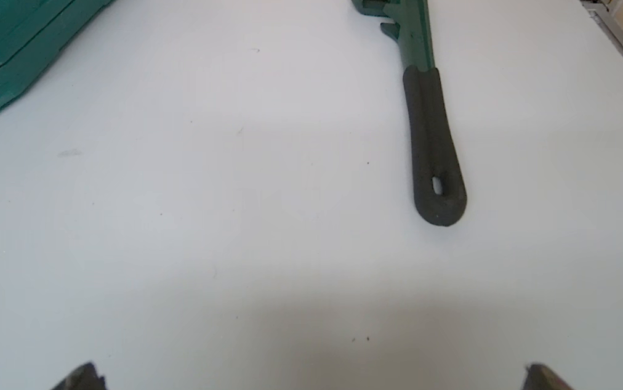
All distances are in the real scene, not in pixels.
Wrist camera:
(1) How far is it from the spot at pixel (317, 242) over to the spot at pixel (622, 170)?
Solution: approx. 19.1 cm
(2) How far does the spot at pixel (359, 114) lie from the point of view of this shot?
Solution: approx. 26.0 cm
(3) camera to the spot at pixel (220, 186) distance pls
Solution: approx. 22.4 cm
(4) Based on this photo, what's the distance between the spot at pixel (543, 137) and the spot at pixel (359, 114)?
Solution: approx. 11.5 cm
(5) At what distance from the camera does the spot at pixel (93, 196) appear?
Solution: approx. 21.7 cm
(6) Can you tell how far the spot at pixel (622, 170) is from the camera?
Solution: approx. 25.0 cm
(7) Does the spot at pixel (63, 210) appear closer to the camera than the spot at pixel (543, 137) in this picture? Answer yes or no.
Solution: yes
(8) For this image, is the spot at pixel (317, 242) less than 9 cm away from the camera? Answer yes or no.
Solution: no
